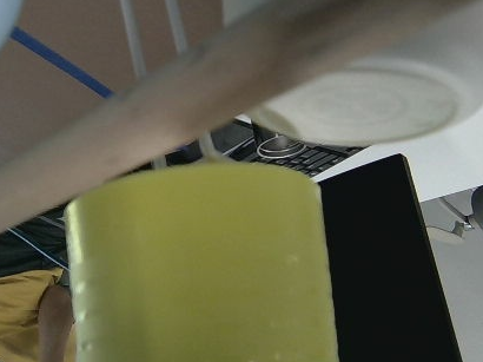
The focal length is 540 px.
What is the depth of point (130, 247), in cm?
12.3
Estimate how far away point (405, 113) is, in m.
0.12
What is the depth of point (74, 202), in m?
0.15
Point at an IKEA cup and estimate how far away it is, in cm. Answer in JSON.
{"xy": [200, 282], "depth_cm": 12.1}
